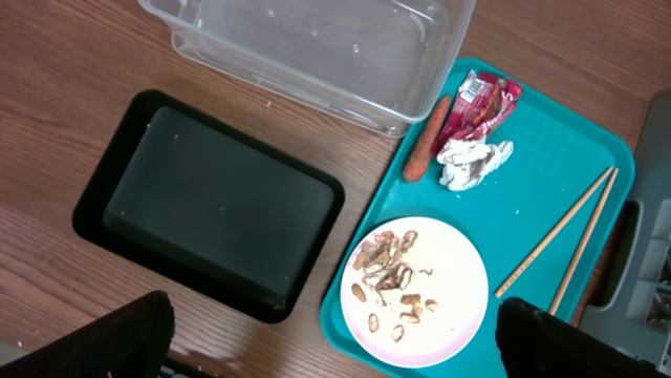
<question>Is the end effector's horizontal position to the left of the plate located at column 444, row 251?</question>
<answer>Yes</answer>
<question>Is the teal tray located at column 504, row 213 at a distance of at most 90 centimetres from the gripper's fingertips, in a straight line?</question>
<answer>Yes</answer>
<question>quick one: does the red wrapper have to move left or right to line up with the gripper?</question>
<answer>Left</answer>
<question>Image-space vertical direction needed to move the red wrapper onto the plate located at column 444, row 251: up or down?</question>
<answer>Down</answer>
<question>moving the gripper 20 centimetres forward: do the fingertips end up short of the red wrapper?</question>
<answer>Yes</answer>
